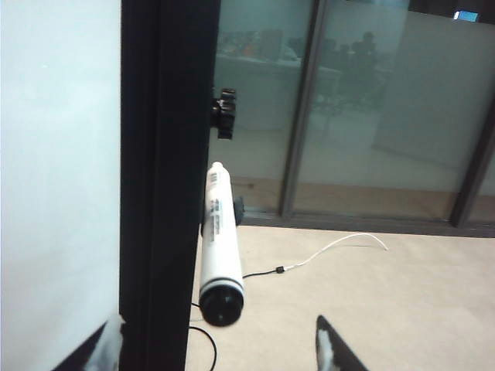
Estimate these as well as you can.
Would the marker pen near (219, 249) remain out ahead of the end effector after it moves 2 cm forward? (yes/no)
Yes

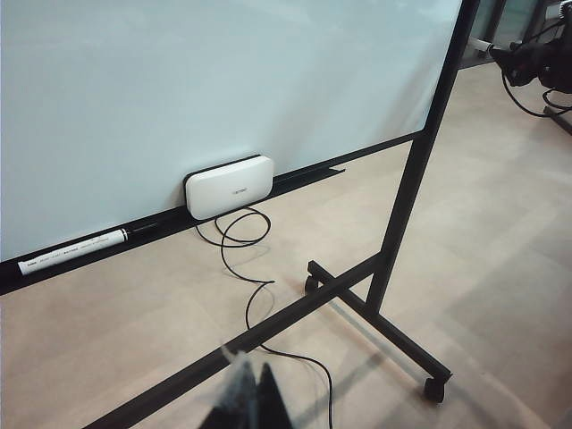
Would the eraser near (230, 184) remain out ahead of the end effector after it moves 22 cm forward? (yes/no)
Yes

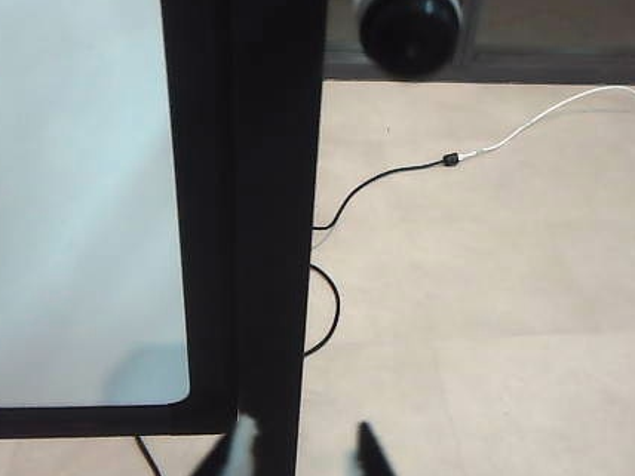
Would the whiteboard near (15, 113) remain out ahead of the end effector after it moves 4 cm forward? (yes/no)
Yes

